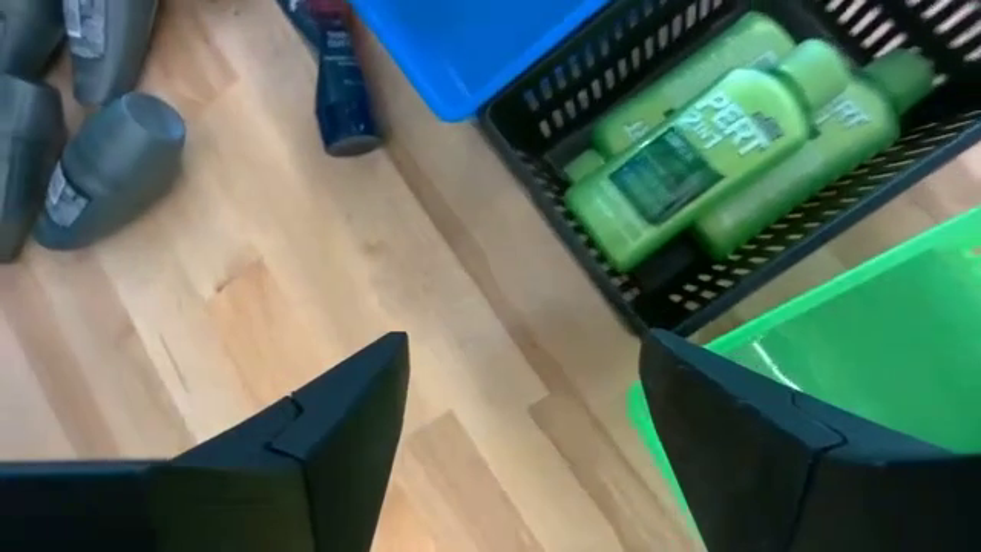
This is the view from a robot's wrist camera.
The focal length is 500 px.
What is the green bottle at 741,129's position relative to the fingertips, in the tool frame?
73mm right, 43mm up and 75mm forward
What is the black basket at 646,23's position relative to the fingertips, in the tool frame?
51mm right, 80mm up and 122mm forward
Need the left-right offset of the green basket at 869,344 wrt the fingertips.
142mm right
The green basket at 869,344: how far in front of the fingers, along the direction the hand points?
80mm
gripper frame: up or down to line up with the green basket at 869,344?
down
